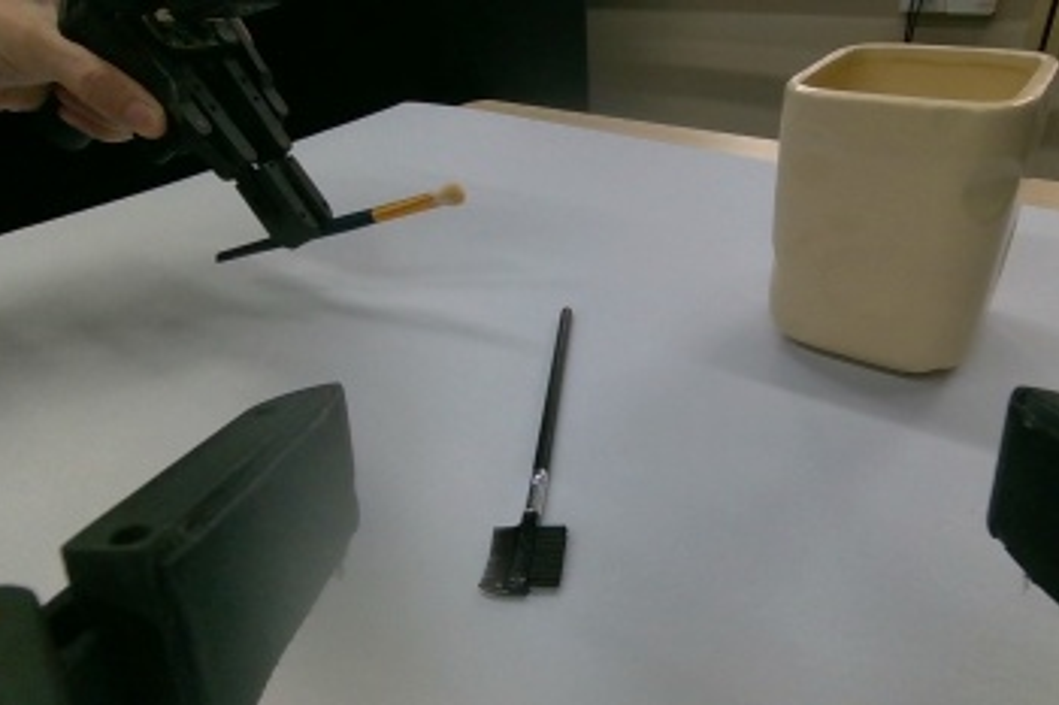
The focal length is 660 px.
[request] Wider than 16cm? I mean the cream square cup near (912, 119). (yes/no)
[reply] No
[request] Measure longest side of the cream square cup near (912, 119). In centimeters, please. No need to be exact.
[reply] 13cm
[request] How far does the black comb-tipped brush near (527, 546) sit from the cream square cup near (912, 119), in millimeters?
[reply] 186mm
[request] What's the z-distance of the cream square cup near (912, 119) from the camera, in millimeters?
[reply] 211mm
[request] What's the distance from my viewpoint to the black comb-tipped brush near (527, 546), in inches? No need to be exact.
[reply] 8in
